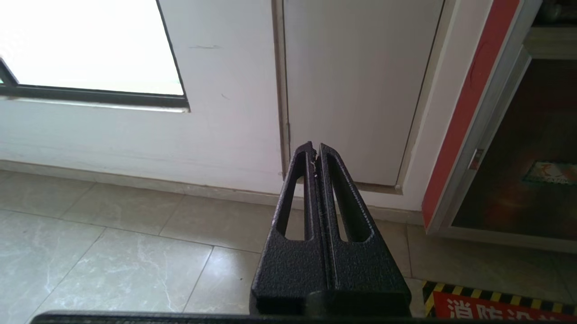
From the viewpoint of this photo, the spot at pixel (194, 143) is 1.40 metres away.
The spot at pixel (165, 268) is at a depth of 1.31 metres.
The spot at pixel (539, 267) has a depth from the camera of 1.22 metres.
